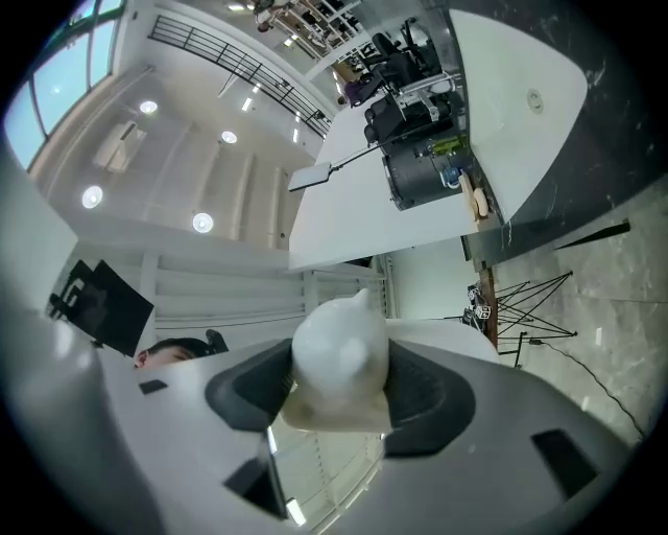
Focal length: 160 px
Find the depth of the point at column 471, row 274. Round it.
3.6m
how far is it the point at column 265, row 206 to the point at column 461, row 273
Round it.
7.4m
Which one's further back, the point at column 229, row 325 or the point at column 265, row 206?
the point at column 265, row 206
closer to camera: the point at column 396, row 161 or the point at column 217, row 168?
the point at column 396, row 161
Say which is more distant from the camera: the point at column 461, row 273 or the point at column 350, row 265.
the point at column 461, row 273
